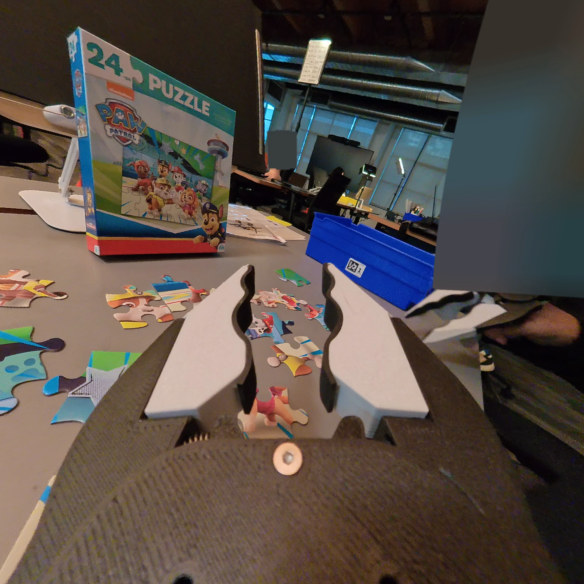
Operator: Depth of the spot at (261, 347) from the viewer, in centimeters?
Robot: 25.5
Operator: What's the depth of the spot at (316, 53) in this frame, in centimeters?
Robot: 219.5
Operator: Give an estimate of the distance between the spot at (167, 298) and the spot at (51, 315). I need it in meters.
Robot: 0.094
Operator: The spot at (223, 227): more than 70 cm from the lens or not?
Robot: No.
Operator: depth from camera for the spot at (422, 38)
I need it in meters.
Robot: 3.752
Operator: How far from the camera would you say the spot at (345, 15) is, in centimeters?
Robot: 369.8
